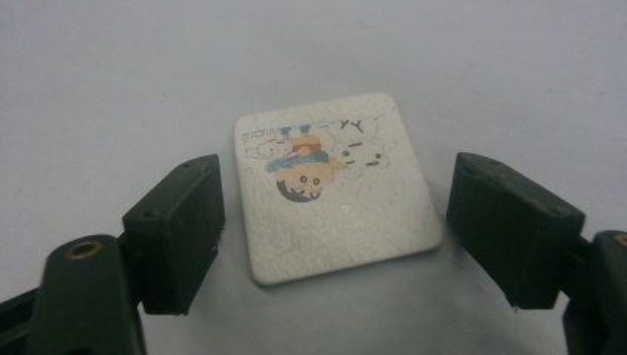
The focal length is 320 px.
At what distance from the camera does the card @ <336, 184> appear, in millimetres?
102 millimetres.
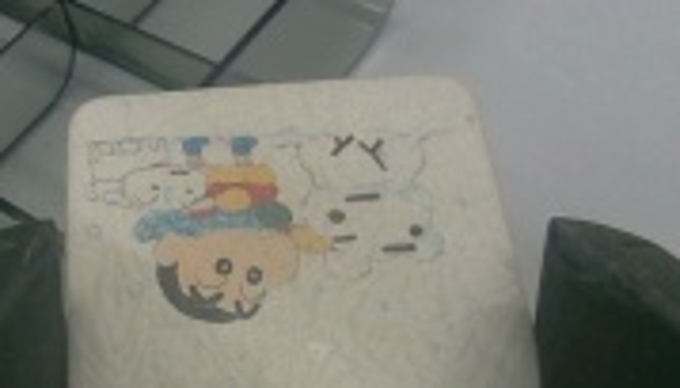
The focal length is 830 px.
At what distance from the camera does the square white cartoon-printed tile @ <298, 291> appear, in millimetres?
95 millimetres.
